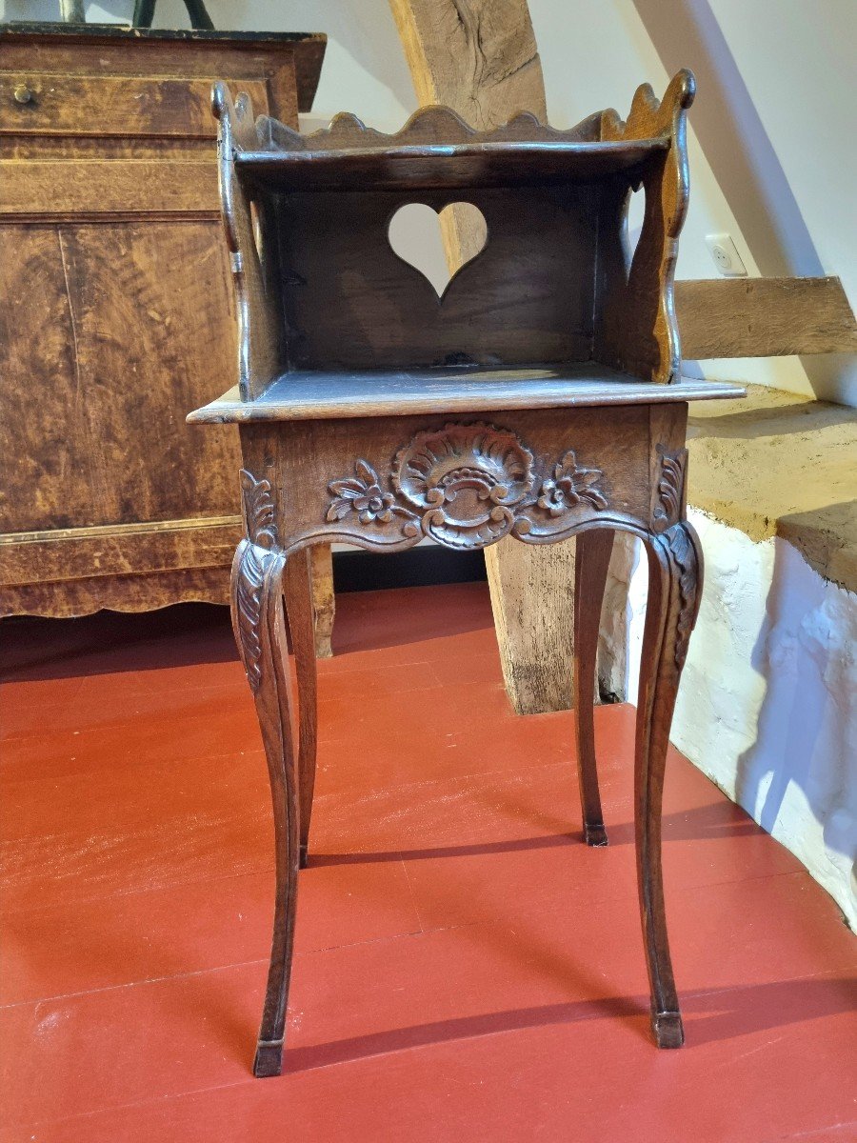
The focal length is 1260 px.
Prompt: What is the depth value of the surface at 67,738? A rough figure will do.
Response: about 165 centimeters

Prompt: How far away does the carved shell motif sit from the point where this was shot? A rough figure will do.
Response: about 101 centimeters

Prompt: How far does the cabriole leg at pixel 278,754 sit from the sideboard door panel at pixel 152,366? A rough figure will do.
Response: about 82 centimeters

